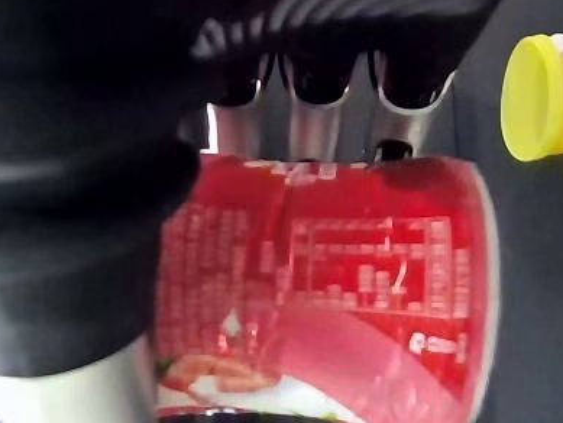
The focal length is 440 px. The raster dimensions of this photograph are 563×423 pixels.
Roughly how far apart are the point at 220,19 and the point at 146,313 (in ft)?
0.144

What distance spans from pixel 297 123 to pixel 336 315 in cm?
6.8

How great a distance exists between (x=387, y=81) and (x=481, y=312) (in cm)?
5.9

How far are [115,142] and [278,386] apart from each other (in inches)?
2.49

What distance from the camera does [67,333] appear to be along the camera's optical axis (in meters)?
0.058

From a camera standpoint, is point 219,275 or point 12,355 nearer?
point 12,355

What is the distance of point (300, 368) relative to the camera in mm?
90

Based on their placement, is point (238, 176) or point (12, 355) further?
point (238, 176)

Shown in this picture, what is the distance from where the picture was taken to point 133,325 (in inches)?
2.51

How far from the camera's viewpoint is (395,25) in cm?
8.1

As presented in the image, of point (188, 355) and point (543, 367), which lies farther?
point (543, 367)

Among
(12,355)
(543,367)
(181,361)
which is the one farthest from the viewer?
(543,367)

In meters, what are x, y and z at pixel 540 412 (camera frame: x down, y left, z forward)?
(0.191, -0.244, 0.422)

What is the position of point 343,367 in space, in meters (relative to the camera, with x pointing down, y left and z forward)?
(0.033, -0.013, 0.090)

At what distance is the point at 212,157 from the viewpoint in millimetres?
103

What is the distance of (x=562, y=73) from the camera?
0.239 metres

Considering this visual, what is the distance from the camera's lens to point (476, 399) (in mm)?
90

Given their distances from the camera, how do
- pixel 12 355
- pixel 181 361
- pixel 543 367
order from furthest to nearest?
pixel 543 367 > pixel 181 361 > pixel 12 355

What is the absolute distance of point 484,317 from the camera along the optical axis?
9.0cm

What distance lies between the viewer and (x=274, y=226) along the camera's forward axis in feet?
0.308

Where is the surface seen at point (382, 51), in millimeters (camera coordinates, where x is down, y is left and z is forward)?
(-31, -20, 95)

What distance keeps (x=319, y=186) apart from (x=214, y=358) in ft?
0.144
